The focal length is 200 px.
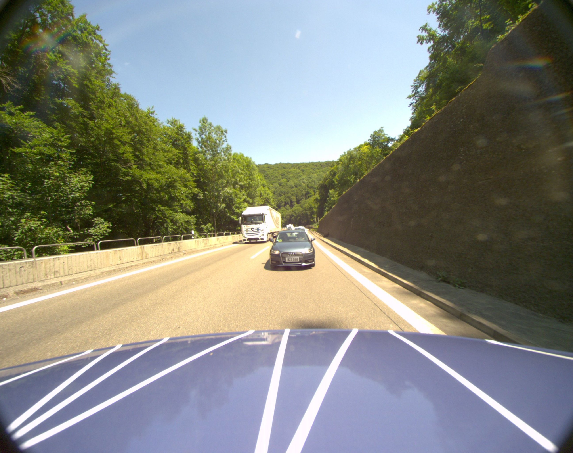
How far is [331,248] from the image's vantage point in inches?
559

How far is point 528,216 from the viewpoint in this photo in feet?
10.7

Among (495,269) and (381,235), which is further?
(381,235)

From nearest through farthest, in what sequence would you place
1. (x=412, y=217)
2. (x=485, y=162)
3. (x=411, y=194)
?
(x=485, y=162)
(x=412, y=217)
(x=411, y=194)

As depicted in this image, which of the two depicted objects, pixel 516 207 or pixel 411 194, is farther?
pixel 411 194

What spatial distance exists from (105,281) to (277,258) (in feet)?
20.2

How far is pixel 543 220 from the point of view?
10.0 feet

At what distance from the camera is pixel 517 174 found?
11.8 feet

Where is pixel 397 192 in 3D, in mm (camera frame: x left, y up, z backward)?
(-4432, 1469, -8104)

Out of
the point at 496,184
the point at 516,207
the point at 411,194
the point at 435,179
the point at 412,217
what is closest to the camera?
the point at 516,207

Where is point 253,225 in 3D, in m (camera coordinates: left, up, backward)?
(3.49, 0.38, -20.44)

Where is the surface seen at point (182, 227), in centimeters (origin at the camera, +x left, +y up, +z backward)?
(1174, 8, -2245)

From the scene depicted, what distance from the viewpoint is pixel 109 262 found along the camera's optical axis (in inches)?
333

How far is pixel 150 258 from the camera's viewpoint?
10.7 meters

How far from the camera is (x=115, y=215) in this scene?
20270 millimetres

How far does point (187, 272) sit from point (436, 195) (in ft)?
29.8

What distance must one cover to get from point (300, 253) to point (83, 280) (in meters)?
7.44

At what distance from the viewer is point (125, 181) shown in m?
15.8

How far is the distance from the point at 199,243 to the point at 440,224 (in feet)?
51.2

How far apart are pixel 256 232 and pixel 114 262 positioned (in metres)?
12.5

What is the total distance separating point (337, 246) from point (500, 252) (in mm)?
10559

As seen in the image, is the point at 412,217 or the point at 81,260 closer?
the point at 412,217

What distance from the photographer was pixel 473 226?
13.9 ft
